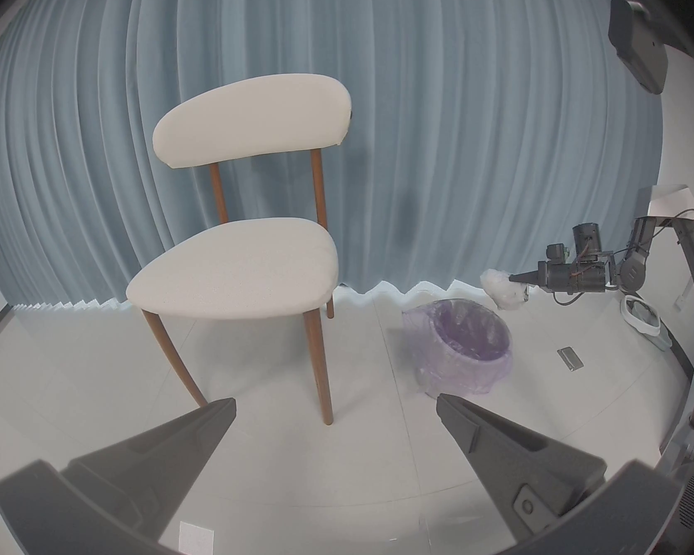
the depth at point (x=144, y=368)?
0.575 meters.
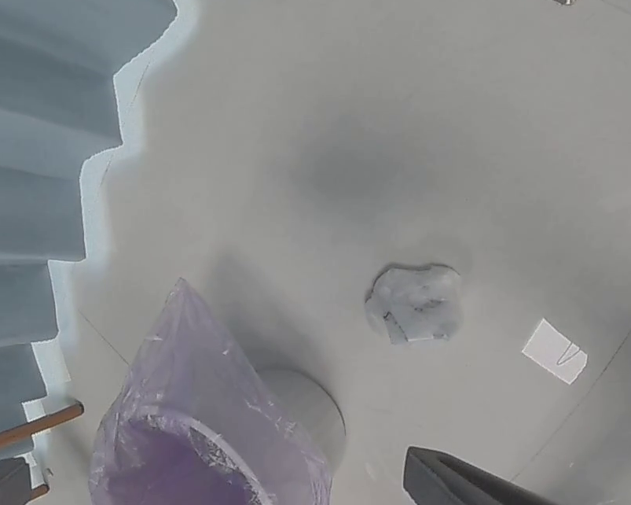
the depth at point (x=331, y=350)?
0.520 meters.
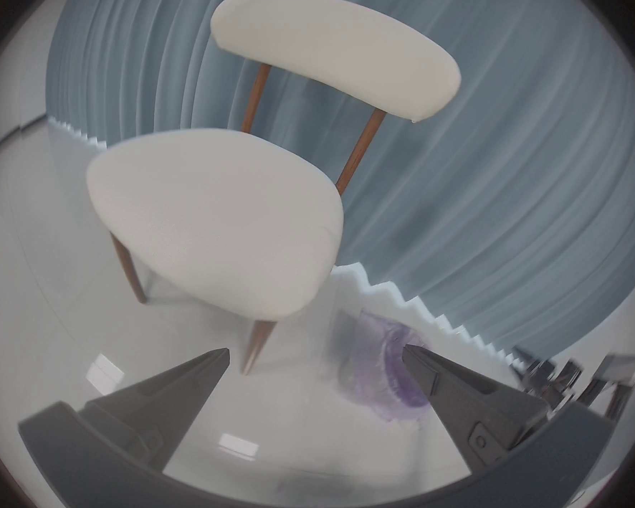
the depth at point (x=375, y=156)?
0.547 meters.
